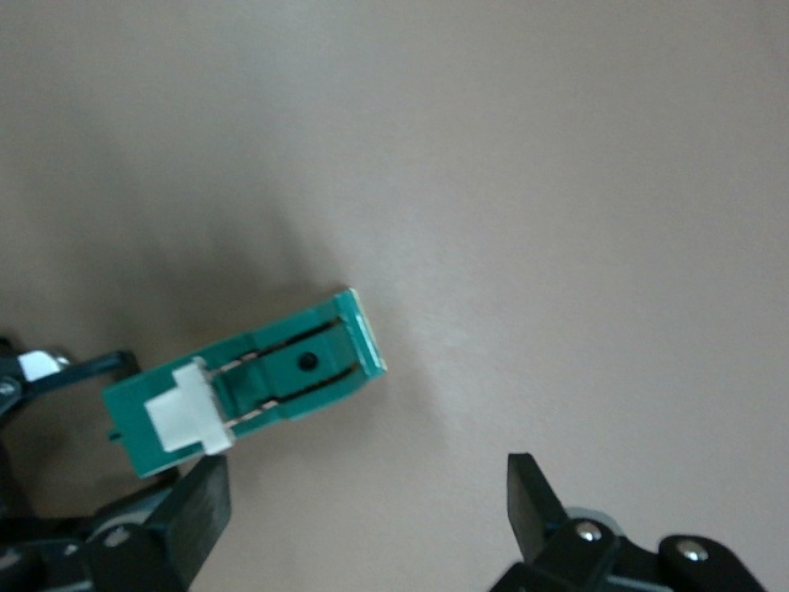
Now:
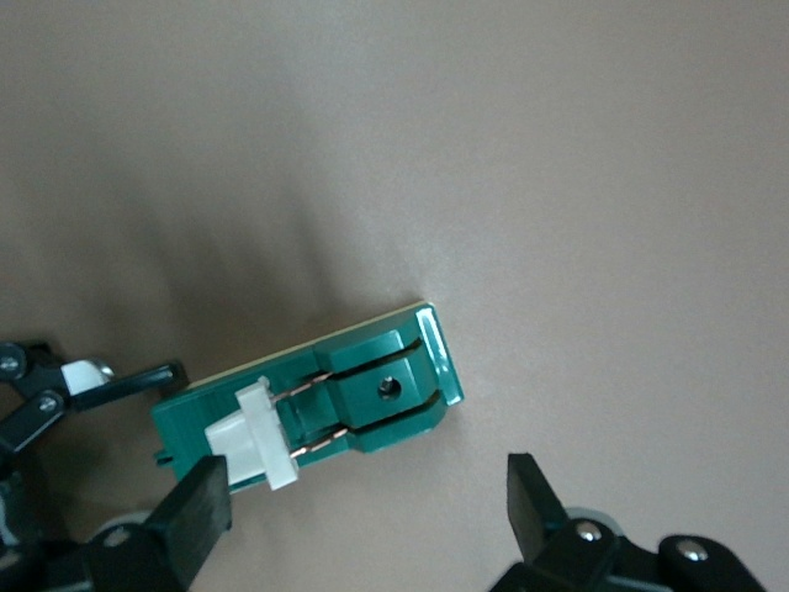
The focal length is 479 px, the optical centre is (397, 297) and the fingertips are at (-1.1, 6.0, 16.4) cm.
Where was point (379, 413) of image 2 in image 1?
[300, 384]
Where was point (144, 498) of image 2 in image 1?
[103, 475]
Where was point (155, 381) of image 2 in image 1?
[106, 367]
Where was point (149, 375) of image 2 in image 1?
[101, 362]
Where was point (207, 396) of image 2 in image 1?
[153, 377]
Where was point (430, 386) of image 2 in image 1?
[347, 359]
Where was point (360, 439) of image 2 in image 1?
[285, 408]
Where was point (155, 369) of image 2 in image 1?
[106, 356]
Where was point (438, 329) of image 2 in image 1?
[360, 311]
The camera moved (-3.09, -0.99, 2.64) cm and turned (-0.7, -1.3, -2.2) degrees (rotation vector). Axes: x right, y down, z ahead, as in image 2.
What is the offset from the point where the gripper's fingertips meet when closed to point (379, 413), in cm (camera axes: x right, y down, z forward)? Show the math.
Same point in image 1: (300, 384)
Lens distortion: small
Without the rotation = (300, 384) rotated by (0.7, 1.3, 2.2) degrees = (308, 374)
Disparity in x = 308 - 379 = -71 px
Pixels from centre = 308 - 397 = -89 px
Depth = (focal length * move right - pixels from centre * move ahead) / disparity = (479 * (-3.09) - (-89) * 2.64) / (-71) = (-1480.11 - (-234.96)) / (-71) = -1245.15 / (-71) = 17.5 cm
Right of the camera = (x - centre x) * depth / focal length = (379 - 397) * 17.5 / 479 = -0.7 cm
Down from the camera = (y - centre y) * depth / focal length = (413 - 297) * 17.5 / 479 = 4.2 cm
From the fingertips = (right, down, depth) - fingertips = (-0.7, 4.2, 17.5) - (-1.1, 6.0, 16.4) = (0.4, -1.8, 1.1) cm
Between the fingers? maybe
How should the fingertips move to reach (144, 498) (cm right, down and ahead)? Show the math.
Same point in image 1: (103, 475)
Lens distortion: small
Without the rotation = (103, 475) rotated by (0.7, 1.3, 2.2) degrees = (113, 455)
Disparity in y = 455 - 498 = -43 px
Pixels from centre = 455 - 297 = 158 px
Depth = (focal length * move down - pixels from centre * move ahead) / disparity = (479 * (-0.99) - 158 * 2.64) / (-43) = (-474.21 - 417.12) / (-43) = -891.33 / (-43) = 20.7 cm
Right of the camera ~ -11.1 cm
Down from the camera ~ 8.8 cm
From the fingertips = (right, down, depth) - fingertips = (-11.1, 8.8, 20.7) - (-1.1, 6.0, 16.4) = (-10.0, 2.8, 4.3) cm
Between the fingers? no
